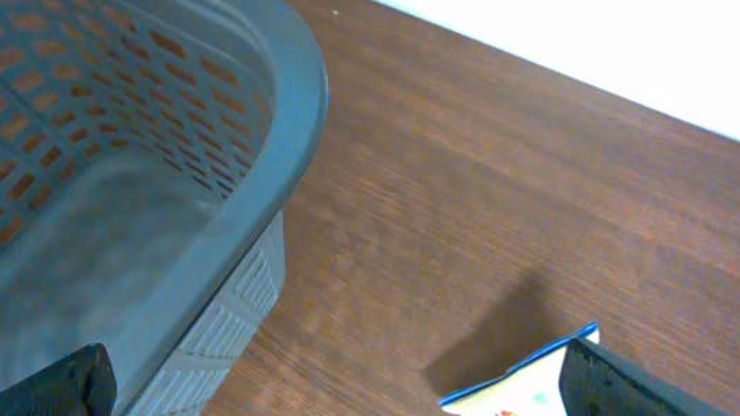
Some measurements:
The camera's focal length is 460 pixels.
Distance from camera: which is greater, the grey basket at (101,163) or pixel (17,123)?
The grey basket at (101,163)
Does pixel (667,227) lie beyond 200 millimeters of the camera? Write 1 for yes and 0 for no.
1
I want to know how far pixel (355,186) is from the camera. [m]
About 0.471 meters
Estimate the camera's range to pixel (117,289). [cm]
About 39.0 centimeters
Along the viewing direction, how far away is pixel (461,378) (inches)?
About 15.8 inches
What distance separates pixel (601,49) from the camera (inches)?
About 19.3 inches
